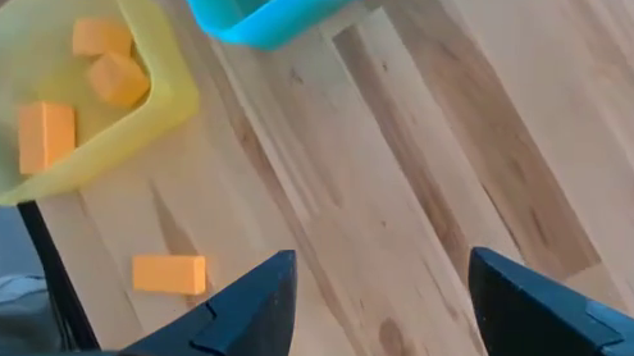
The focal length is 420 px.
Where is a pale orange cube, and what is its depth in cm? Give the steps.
Position in the image: (118, 80)
Endpoints: (100, 97), (136, 61)
Size in the image = sqrt((136 - 100)^2 + (97 - 61)^2) = 51 px
Real size ≈ 4.2 cm
Distance = focal length * real size / size in the image = 420 * 4.2 / 51 = 34.6 cm
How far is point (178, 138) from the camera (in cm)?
35.0
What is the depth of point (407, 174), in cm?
30.4
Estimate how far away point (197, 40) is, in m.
0.343
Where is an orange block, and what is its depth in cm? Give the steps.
Position in the image: (167, 274)
Endpoints: (168, 290), (169, 256)
Size in the image = sqrt((169 - 168)^2 + (290 - 256)^2) = 34 px
Real size ≈ 2.8 cm
Distance = focal length * real size / size in the image = 420 * 2.8 / 34 = 34.6 cm
